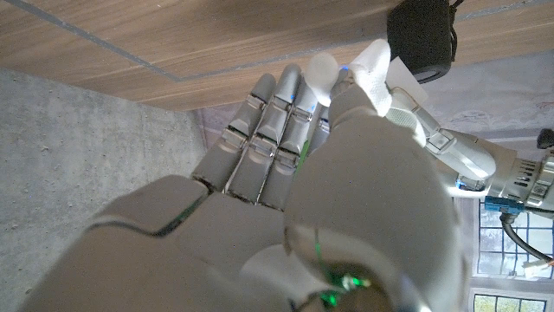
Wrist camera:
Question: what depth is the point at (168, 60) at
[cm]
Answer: Looks like 38.0 cm.

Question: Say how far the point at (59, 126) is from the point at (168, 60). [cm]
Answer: About 29.2 cm apart.

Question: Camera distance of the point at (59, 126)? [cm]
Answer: Estimated at 42.3 cm.

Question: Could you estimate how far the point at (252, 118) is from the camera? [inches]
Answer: Maybe 4.4 in.

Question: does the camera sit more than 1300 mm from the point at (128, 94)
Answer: No

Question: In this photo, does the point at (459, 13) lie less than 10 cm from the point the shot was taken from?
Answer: No

